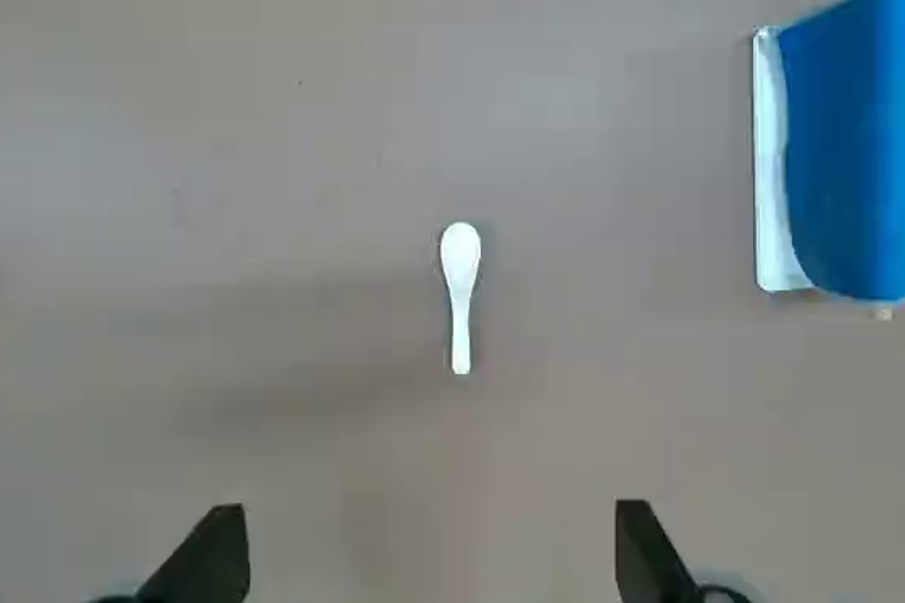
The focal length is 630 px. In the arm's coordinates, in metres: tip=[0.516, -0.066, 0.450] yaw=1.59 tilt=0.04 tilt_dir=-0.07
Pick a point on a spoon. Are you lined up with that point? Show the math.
Spoon: pixel (460, 297)
Spot straight below the gripper: (465, 272)
Error right in the image ≈ -0.004 m
Error up in the image ≈ -0.023 m
Image right, in the arm's axes = (cos(yaw), sin(yaw)) = (cos(1.59), sin(1.59)) = (-0.019, 1.000)
Image up, in the arm's axes = (-sin(yaw), cos(yaw)) = (-1.000, -0.019)
Move = error right × image right + error up × image up = -0.004 × (-0.019, 1.000) + (-0.023) × (-1.000, -0.019) = (0.023, -0.004) m
Goal = tip + move = (0.516, -0.066) + (0.023, -0.004) = (0.539, -0.070) m
Length of the move = √(0.023² + (-0.004)²) = 0.023 m
Lined up (within 0.02 m)? 0.023 ≥ 0.02, so no
